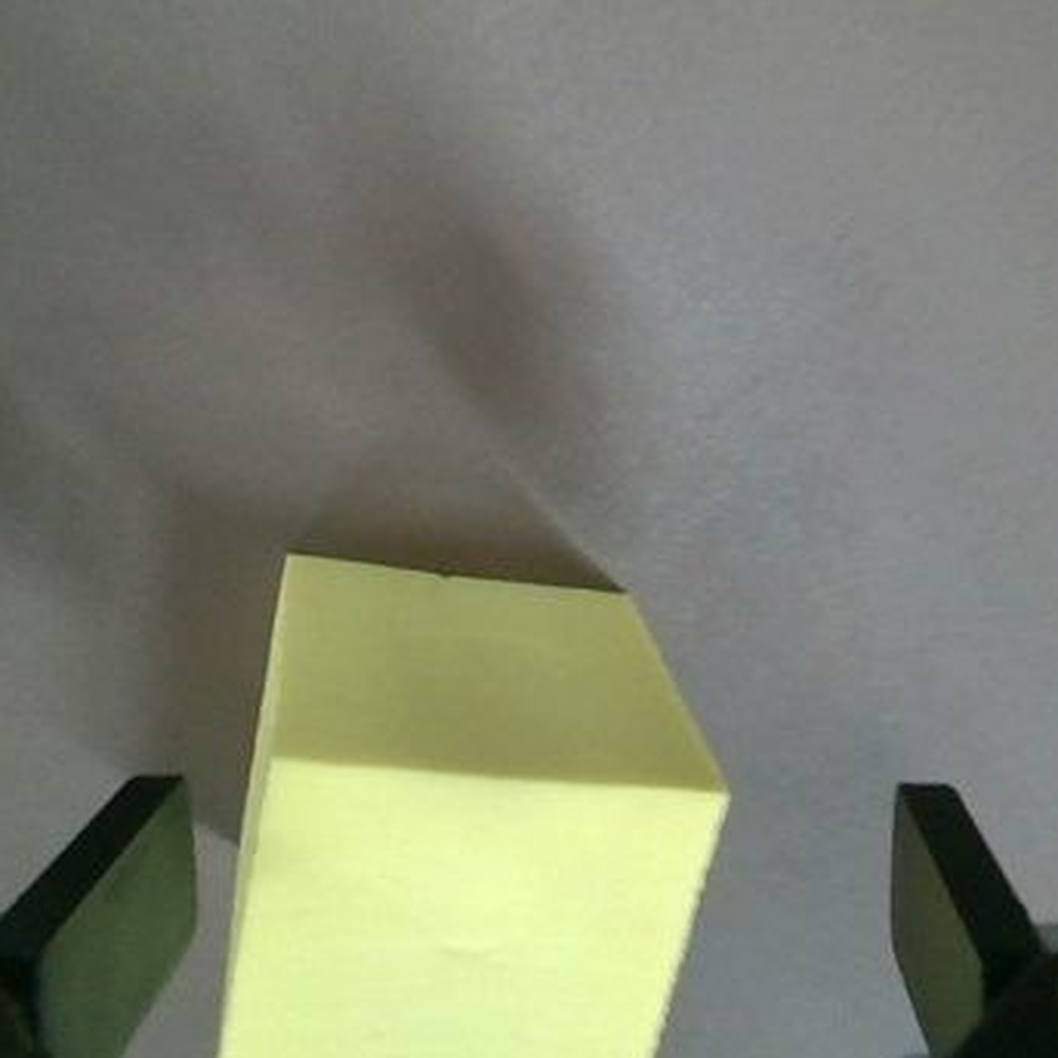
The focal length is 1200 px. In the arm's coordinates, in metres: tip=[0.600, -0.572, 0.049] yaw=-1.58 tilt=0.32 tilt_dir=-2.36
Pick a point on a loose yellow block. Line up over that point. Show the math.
Loose yellow block: pixel (473, 877)
Where the gripper would land: (542, 850)
Gap right in the image ≈ -0.010 m
Gap up in the image ≈ 0.003 m
Image right, in the arm's axes = (cos(yaw), sin(yaw)) = (cos(-1.58), sin(-1.58)) = (-0.009, -1.000)
Image up, in the arm's axes = (-sin(yaw), cos(yaw)) = (1.000, -0.009)
Move = gap right × image right + gap up × image up = -0.010 × (-0.009, -1.000) + 0.003 × (1.000, -0.009) = (0.003, 0.010) m
Target = tip + move = (0.600, -0.572) + (0.003, 0.010) = (0.603, -0.562) m
Distance to move = √(0.003² + 0.010²) = 0.010 m
Lined up to begin with (within 0.02 m)? 0.010 < 0.02, so yes
